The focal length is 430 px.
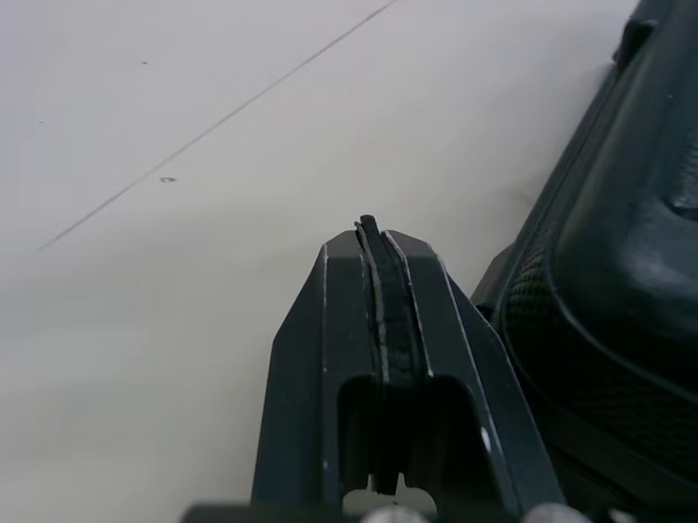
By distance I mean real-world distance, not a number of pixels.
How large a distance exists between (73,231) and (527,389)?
135 millimetres

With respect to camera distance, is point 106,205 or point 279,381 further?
point 106,205

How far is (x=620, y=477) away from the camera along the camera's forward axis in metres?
0.068

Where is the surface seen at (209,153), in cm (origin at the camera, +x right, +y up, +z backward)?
(-5.1, 4.0, -15.9)

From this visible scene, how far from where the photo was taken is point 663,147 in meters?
0.075

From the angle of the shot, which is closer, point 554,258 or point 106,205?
point 554,258

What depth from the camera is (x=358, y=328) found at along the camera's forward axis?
6.0 cm

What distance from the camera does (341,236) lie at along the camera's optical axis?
84 millimetres

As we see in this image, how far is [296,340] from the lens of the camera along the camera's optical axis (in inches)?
2.41

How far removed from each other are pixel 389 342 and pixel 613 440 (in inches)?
1.55

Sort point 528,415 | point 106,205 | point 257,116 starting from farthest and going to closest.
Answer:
point 257,116 > point 106,205 > point 528,415

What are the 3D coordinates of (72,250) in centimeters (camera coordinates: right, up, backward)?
(-8.2, 0.3, -12.8)

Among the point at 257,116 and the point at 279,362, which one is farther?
the point at 257,116

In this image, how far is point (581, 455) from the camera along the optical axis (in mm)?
70

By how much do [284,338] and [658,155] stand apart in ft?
0.232

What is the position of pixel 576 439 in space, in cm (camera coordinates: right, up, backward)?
(3.7, -2.9, -6.9)

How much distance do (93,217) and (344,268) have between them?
0.351 ft

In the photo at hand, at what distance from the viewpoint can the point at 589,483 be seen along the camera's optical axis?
70 millimetres

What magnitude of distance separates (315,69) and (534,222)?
0.140 metres

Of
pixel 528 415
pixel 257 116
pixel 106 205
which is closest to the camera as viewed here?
pixel 528 415

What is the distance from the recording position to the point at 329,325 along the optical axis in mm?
60

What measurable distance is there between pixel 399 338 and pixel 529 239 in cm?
4.2

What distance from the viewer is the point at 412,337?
60mm
